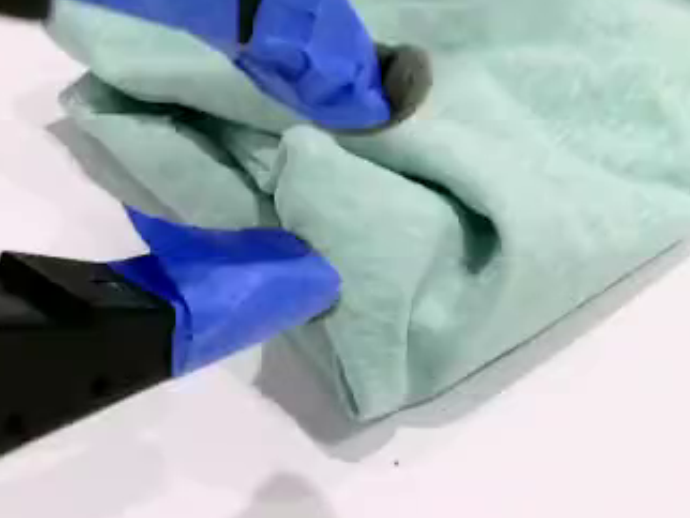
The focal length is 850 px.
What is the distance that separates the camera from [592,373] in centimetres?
11.4

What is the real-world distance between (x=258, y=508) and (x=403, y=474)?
1.9cm

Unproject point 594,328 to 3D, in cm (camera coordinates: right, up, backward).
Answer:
(3.6, -1.0, -11.9)

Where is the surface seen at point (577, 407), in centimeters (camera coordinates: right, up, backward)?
(3.1, -2.0, -11.0)

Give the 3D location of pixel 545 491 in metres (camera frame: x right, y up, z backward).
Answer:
(0.025, -0.029, -0.102)

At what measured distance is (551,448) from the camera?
0.11 metres

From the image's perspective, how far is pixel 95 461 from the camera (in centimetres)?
11.8

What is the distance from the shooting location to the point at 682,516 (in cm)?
9.7

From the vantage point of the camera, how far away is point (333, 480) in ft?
0.36

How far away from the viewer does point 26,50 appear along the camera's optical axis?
0.20 meters

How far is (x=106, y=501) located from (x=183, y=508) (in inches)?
0.44

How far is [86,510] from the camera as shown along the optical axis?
4.40 inches

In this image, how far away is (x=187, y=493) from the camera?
111 millimetres

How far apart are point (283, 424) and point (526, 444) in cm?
3.3

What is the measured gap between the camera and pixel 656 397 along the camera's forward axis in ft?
0.36
